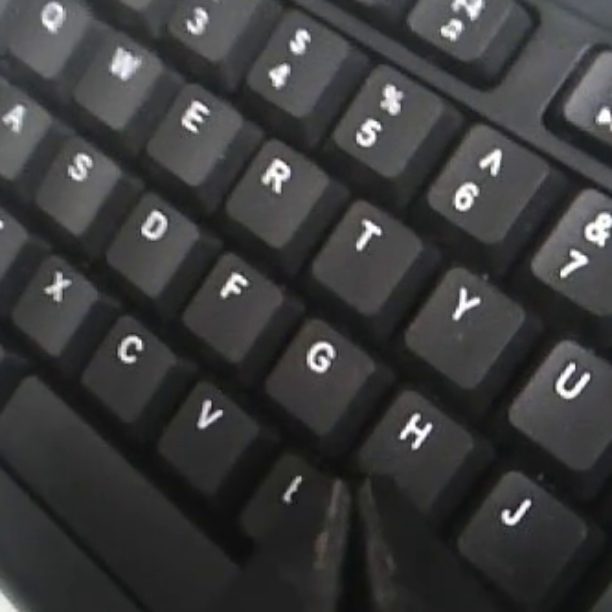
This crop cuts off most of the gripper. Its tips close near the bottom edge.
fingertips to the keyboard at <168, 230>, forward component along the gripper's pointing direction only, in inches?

The keyboard at <168, 230>: 1.9in.

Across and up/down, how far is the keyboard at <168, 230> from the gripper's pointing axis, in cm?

The gripper should go 3.0cm left and 3.7cm up.

